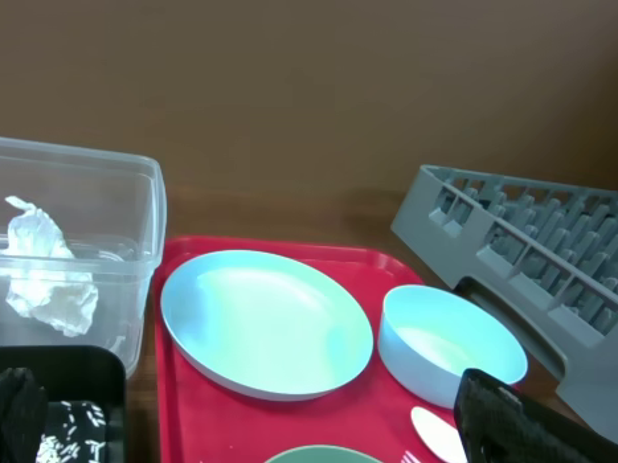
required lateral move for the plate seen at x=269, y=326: Right.
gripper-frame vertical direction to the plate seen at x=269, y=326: Down.
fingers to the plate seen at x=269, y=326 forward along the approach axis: 0.240 m.
